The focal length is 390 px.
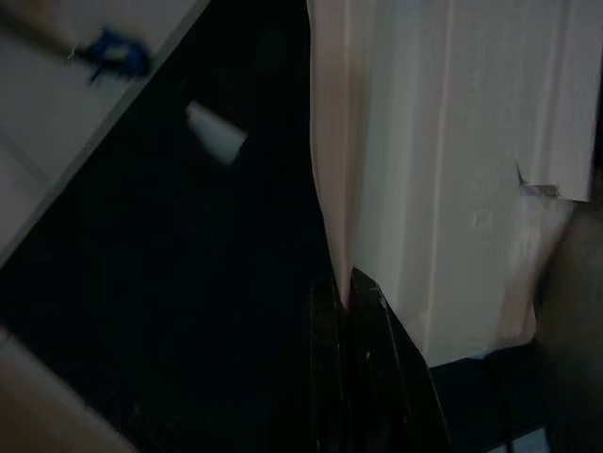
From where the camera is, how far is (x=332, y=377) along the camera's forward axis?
0.072 m

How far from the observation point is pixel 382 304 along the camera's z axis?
0.274 feet

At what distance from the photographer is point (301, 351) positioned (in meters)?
0.080

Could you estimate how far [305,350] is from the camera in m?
0.079

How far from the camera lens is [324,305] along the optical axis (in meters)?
0.088

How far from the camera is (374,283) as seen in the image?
0.299ft

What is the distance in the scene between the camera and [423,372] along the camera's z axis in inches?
2.79

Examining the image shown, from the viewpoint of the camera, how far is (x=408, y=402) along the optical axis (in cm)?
6.5

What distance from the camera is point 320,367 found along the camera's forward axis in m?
0.074
